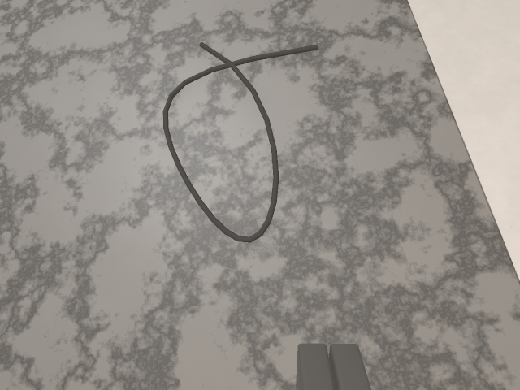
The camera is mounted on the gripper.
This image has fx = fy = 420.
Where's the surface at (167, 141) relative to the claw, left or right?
left
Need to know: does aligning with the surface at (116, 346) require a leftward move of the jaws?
yes
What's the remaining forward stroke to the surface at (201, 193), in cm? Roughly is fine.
24 centimeters
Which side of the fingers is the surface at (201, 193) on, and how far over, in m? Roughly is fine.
0.07 meters to the left
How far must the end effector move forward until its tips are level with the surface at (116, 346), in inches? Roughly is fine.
6 inches
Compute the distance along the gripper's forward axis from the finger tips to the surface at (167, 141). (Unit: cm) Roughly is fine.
28 centimeters
